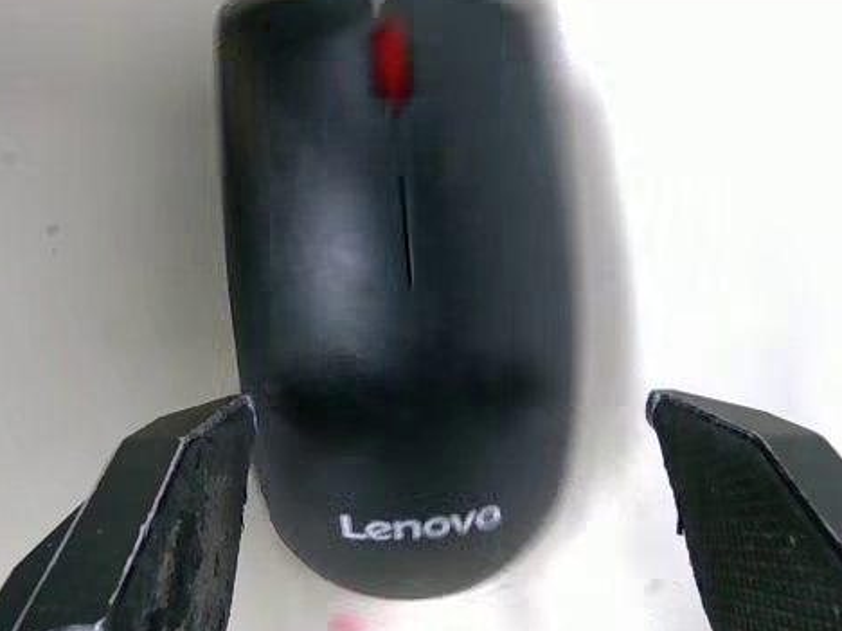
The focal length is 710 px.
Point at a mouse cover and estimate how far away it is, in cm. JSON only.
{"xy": [394, 254], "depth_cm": 10.9}
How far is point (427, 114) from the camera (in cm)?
10.8
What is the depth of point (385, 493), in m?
0.112
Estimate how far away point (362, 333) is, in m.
0.109
